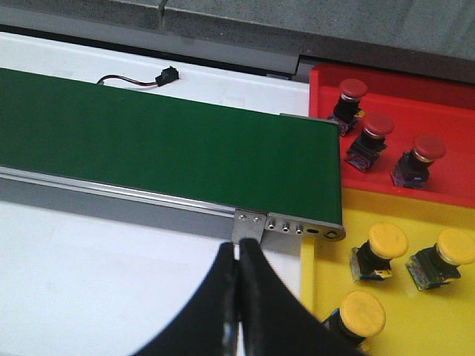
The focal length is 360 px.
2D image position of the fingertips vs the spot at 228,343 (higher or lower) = higher
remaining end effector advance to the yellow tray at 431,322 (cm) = 20.6
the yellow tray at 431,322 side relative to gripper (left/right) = right
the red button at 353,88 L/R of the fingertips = right
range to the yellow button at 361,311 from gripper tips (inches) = 9.2
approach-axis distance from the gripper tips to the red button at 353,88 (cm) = 40.7
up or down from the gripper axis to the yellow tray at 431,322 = down
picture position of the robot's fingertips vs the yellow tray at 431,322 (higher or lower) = higher
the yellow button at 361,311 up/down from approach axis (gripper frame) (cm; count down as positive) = 14.9
